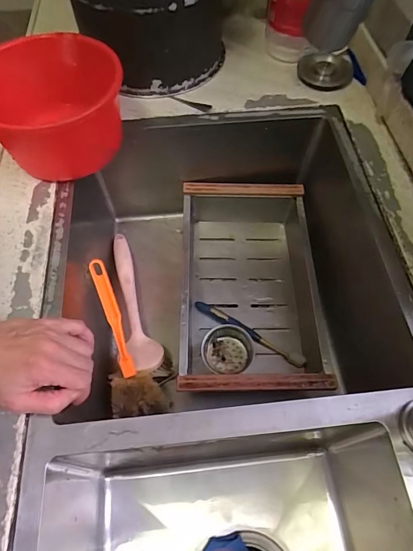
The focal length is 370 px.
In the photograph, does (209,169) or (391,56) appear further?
(209,169)

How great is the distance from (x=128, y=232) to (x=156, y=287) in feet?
0.404

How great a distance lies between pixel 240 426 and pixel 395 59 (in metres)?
0.481

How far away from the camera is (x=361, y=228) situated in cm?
63.9

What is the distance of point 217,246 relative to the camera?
0.650 metres

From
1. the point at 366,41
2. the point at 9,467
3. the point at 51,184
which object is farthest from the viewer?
the point at 366,41

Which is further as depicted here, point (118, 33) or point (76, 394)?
point (118, 33)

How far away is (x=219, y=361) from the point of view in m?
0.549

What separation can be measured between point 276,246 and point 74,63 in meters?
0.408

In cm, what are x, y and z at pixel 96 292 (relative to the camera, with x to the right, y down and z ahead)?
(-14.7, 2.3, 48.8)

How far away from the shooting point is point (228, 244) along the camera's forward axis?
25.58 inches

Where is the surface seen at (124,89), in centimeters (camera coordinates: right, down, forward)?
(-12.3, -27.8, 54.9)

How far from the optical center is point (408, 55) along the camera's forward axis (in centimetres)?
45.9

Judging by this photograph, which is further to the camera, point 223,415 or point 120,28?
point 120,28

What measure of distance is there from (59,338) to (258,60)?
0.518 meters

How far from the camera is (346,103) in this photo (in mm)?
544

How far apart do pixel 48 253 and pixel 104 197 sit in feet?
0.715

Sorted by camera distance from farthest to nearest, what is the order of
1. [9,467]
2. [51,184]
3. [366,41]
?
[366,41] → [51,184] → [9,467]

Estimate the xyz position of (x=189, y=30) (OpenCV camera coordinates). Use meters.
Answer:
(-0.024, -0.345, 0.516)

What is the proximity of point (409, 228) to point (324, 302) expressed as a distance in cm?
31.4

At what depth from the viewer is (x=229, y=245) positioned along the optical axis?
0.650 m

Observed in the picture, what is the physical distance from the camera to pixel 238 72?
0.574 metres

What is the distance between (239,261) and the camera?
636mm
